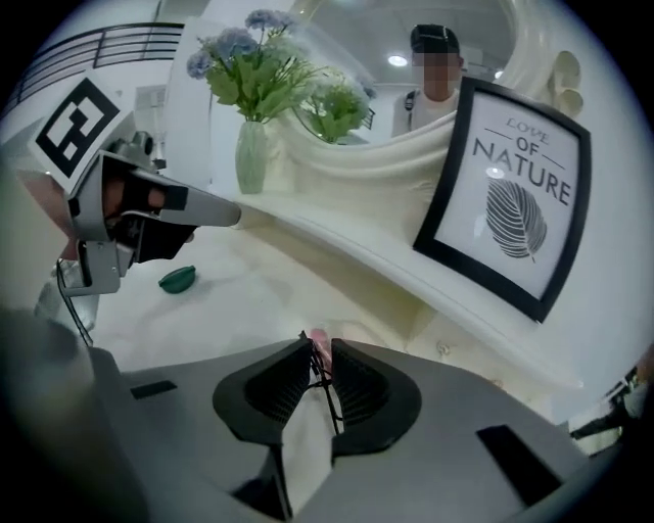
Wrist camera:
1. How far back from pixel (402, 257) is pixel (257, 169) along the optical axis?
4.0 inches
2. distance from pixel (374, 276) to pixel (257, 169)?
10.6 inches
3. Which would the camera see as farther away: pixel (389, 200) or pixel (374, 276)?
pixel (374, 276)
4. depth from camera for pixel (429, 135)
5.0 inches
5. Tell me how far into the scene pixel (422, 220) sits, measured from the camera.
7.3 inches
